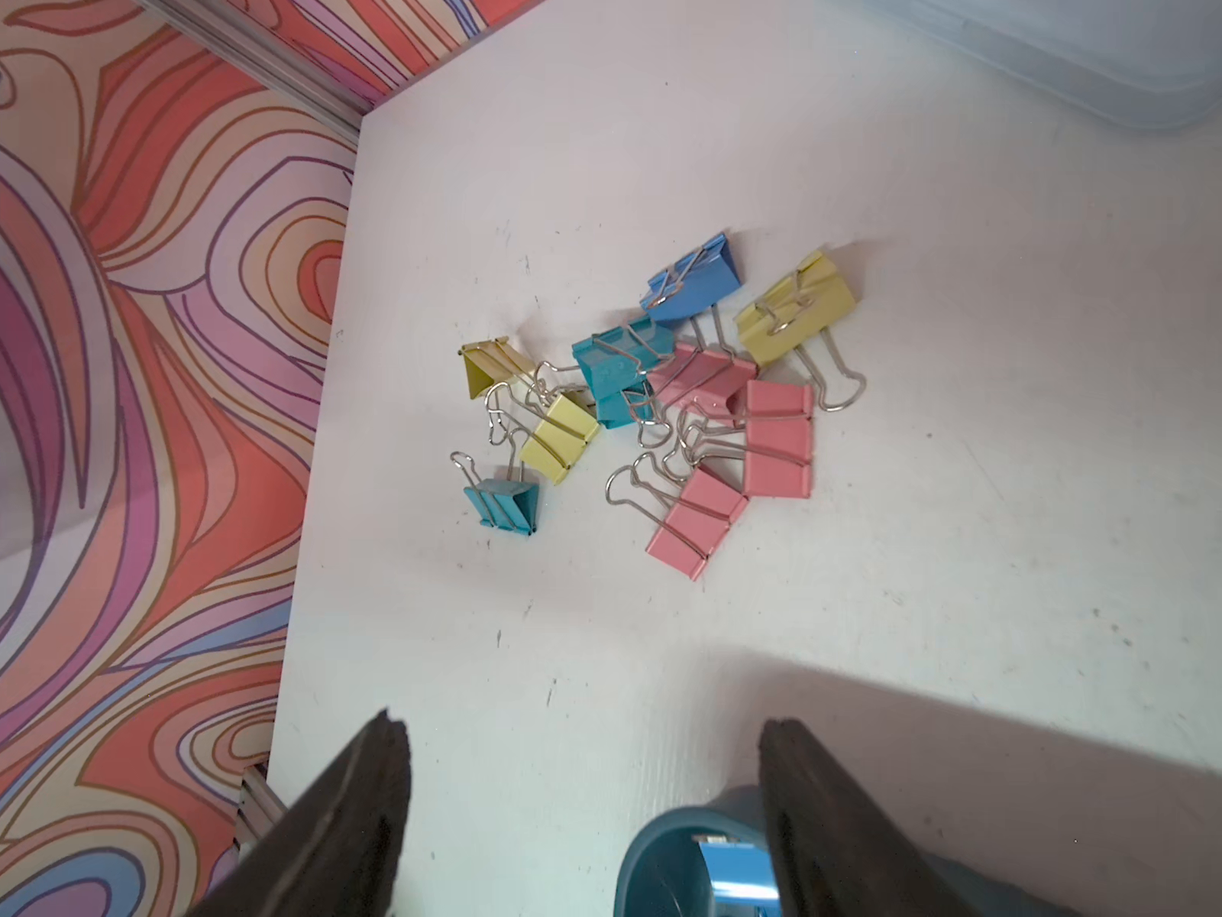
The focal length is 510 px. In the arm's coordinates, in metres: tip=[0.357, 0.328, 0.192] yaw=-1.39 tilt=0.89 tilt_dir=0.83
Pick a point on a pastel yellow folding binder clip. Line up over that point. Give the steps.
Pastel yellow folding binder clip: pixel (493, 361)
Where the gripper would land: (832, 645)
Error right in the image ≈ -0.195 m
Error up in the image ≈ 0.161 m
Image right, in the arm's axes = (cos(yaw), sin(yaw)) = (cos(-1.39), sin(-1.39)) = (0.180, -0.984)
Image up, in the arm's axes = (-sin(yaw), cos(yaw)) = (0.984, 0.180)
Move = error right · image right + error up · image up = -0.195 · (0.180, -0.984) + 0.161 · (0.984, 0.180) = (0.123, 0.221) m
New position = tip + move = (0.357, 0.328) + (0.123, 0.221) = (0.480, 0.549) m
Length of the move = √(0.123² + 0.221²) = 0.253 m
Lined up before moving (within 0.02 m)? 0.253 ≥ 0.02, so no
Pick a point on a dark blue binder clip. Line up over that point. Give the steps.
Dark blue binder clip: pixel (696, 281)
Where the gripper would land: (832, 645)
Error right in the image ≈ -0.050 m
Error up in the image ≈ 0.177 m
Image right, in the arm's axes = (cos(yaw), sin(yaw)) = (cos(-1.39), sin(-1.39)) = (0.180, -0.984)
Image up, in the arm's axes = (-sin(yaw), cos(yaw)) = (0.984, 0.180)
Move = error right · image right + error up · image up = -0.050 · (0.180, -0.984) + 0.177 · (0.984, 0.180) = (0.165, 0.081) m
New position = tip + move = (0.357, 0.328) + (0.165, 0.081) = (0.522, 0.409) m
Length of the move = √(0.165² + 0.081²) = 0.184 m
Lined up before moving (within 0.02 m)? 0.184 ≥ 0.02, so no
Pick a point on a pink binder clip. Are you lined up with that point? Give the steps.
Pink binder clip: pixel (706, 507)
Where the gripper would land: (832, 645)
Error right in the image ≈ -0.055 m
Error up in the image ≈ 0.062 m
Image right, in the arm's axes = (cos(yaw), sin(yaw)) = (cos(-1.39), sin(-1.39)) = (0.180, -0.984)
Image up, in the arm's axes = (-sin(yaw), cos(yaw)) = (0.984, 0.180)
Move = error right · image right + error up · image up = -0.055 · (0.180, -0.984) + 0.062 · (0.984, 0.180) = (0.051, 0.065) m
New position = tip + move = (0.357, 0.328) + (0.051, 0.065) = (0.408, 0.393) m
Length of the move = √(0.051² + 0.065²) = 0.083 m
Lined up (within 0.02 m)? 0.083 ≥ 0.02, so no
